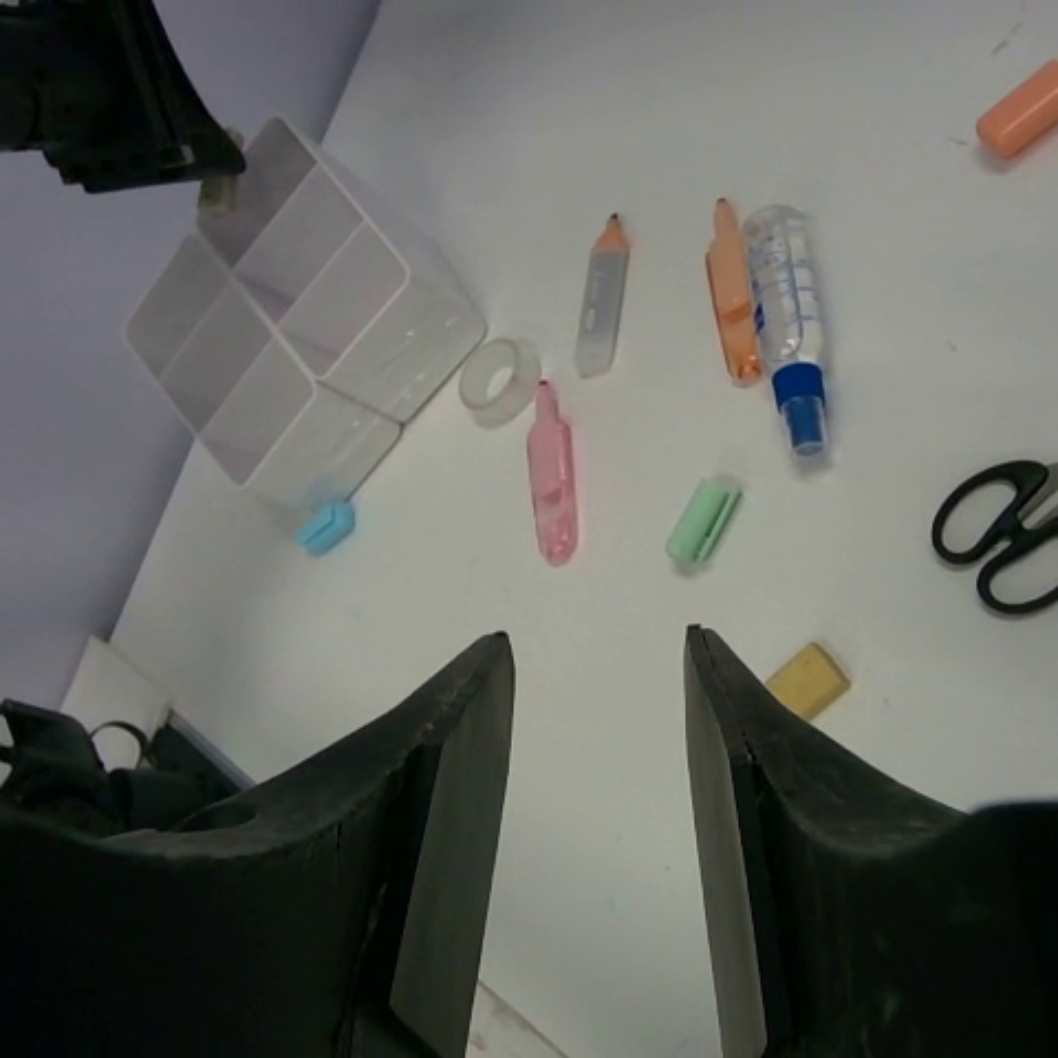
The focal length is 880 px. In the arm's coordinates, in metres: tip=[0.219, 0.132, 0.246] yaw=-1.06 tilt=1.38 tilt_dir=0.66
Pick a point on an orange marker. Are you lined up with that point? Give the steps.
Orange marker: pixel (732, 287)
Where the gripper would land, going straight down: (982, 807)
Gap right in the picture ≈ -0.070 m
Gap up in the picture ≈ 0.258 m
Picture right, in the arm's axes = (cos(yaw), sin(yaw)) = (cos(-1.06), sin(-1.06)) = (0.489, -0.872)
Picture up, in the arm's axes = (-sin(yaw), cos(yaw)) = (0.872, 0.489)
Move = gap right * picture right + gap up * picture up = -0.070 * (0.489, -0.872) + 0.258 * (0.872, 0.489) = (0.191, 0.187) m
Target = tip + move = (0.219, 0.132) + (0.191, 0.187) = (0.410, 0.319) m
Length of the move = sqrt(0.191^2 + 0.187^2) = 0.267 m
Lined up (within 0.02 m)? 0.267 >= 0.02, so no
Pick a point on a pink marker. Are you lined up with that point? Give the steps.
Pink marker: pixel (552, 468)
Where the gripper would land, going straight down: (982, 807)
Gap right in the picture ≈ -0.191 m
Gap up in the picture ≈ 0.197 m
Picture right, in the arm's axes = (cos(yaw), sin(yaw)) = (cos(-1.06), sin(-1.06)) = (0.489, -0.872)
Picture up, in the arm's axes = (-sin(yaw), cos(yaw)) = (0.872, 0.489)
Move = gap right * picture right + gap up * picture up = -0.191 * (0.489, -0.872) + 0.197 * (0.872, 0.489) = (0.078, 0.263) m
Target = tip + move = (0.219, 0.132) + (0.078, 0.263) = (0.297, 0.395) m
Length of the move = sqrt(0.078^2 + 0.263^2) = 0.274 m
Lined up (within 0.02 m)? 0.274 >= 0.02, so no
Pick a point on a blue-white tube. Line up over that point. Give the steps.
Blue-white tube: pixel (790, 309)
Where the gripper would land, going straight down: (982, 807)
Gap right in the picture ≈ -0.035 m
Gap up in the picture ≈ 0.218 m
Picture right, in the arm's axes = (cos(yaw), sin(yaw)) = (cos(-1.06), sin(-1.06)) = (0.489, -0.872)
Picture up, in the arm's axes = (-sin(yaw), cos(yaw)) = (0.872, 0.489)
Move = gap right * picture right + gap up * picture up = -0.035 * (0.489, -0.872) + 0.218 * (0.872, 0.489) = (0.173, 0.137) m
Target = tip + move = (0.219, 0.132) + (0.173, 0.137) = (0.392, 0.269) m
Length of the move = sqrt(0.173^2 + 0.137^2) = 0.221 m
Lined up before moving (within 0.02 m)? 0.221 >= 0.02, so no
